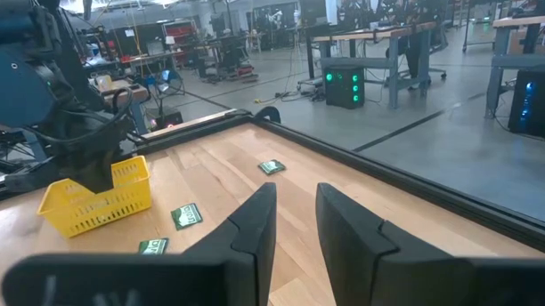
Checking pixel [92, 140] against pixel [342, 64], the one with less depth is pixel [92, 140].
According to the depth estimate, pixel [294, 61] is 14.5 ft from the camera.
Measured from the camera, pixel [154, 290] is 0.1 ft away.
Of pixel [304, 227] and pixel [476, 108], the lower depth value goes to pixel [304, 227].
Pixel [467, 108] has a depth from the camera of 9.3 ft.
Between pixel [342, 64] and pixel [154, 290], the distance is 11.7 ft.
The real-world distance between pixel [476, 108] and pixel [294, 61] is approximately 8.2 ft.
